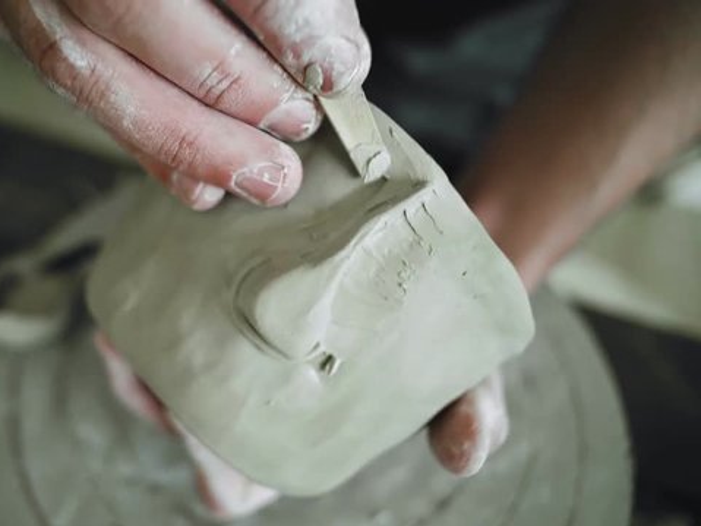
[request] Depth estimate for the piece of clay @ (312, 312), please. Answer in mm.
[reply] 320
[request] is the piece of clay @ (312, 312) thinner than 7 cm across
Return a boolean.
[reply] false
